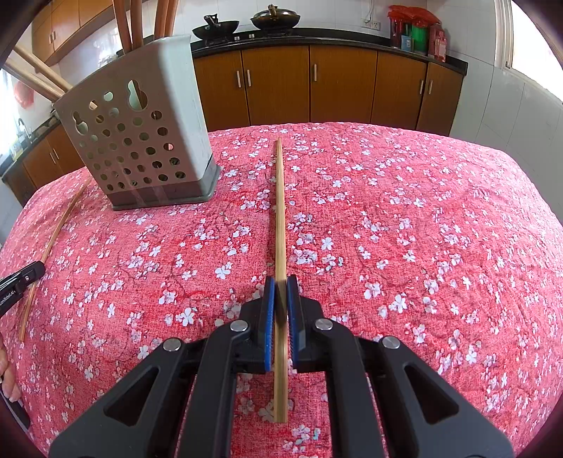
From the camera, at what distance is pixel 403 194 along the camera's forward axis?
0.175 m

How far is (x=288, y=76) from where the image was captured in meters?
0.990

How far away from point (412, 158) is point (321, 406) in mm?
261

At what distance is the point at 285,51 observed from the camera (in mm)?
873

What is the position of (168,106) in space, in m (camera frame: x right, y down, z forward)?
(-0.074, -0.080, 0.112)

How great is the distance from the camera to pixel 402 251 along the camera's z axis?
136 millimetres

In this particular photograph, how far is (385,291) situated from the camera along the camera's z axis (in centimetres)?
11.8

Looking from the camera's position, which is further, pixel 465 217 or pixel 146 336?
pixel 465 217

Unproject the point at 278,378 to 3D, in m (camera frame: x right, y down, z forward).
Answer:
(-0.001, 0.074, 0.089)

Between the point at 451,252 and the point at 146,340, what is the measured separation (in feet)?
0.732

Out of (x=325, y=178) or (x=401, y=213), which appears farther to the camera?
(x=325, y=178)

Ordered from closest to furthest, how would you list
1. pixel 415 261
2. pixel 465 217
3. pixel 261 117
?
pixel 415 261, pixel 465 217, pixel 261 117

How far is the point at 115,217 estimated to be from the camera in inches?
6.88

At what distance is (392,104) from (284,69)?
28.17 inches

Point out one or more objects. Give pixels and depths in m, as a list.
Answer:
- table (423, 211): 0.160 m
- grey perforated utensil holder (141, 134): 0.126 m

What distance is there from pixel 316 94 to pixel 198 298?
50.79 inches

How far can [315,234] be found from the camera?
0.151 meters

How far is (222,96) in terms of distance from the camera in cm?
105.3
